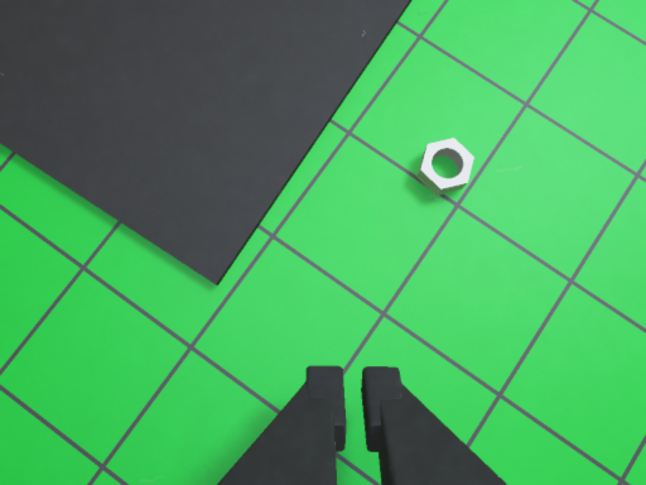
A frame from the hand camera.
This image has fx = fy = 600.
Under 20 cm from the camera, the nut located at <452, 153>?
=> yes
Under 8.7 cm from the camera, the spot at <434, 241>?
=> no
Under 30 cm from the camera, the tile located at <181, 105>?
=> yes
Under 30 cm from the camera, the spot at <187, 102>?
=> yes
